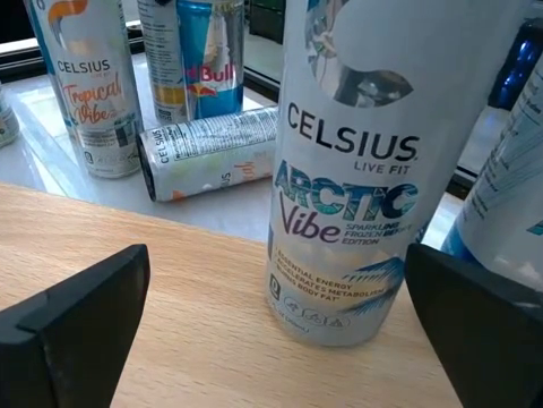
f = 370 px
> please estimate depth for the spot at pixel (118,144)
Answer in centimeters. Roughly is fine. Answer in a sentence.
The spot at pixel (118,144) sits 29 centimeters from the camera.
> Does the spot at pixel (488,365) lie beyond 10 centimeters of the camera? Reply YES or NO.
NO
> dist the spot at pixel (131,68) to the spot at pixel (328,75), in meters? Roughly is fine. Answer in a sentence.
The spot at pixel (328,75) lies at a distance from the spot at pixel (131,68) of about 0.24 meters.
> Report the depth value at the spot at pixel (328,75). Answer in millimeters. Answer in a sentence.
In camera coordinates, the spot at pixel (328,75) has a depth of 90 millimeters.
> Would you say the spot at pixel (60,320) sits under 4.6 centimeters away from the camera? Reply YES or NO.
NO
